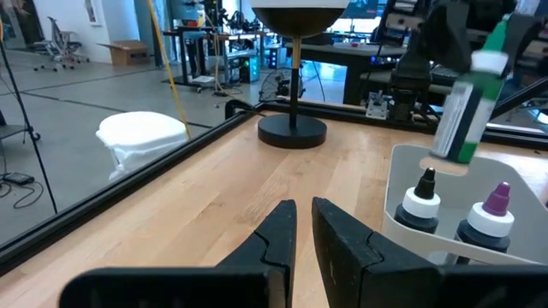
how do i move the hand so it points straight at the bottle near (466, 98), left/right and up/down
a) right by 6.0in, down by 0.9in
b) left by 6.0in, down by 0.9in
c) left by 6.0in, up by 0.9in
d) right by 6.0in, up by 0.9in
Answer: d
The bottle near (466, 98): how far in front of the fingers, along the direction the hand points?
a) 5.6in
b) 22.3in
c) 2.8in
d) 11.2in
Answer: a
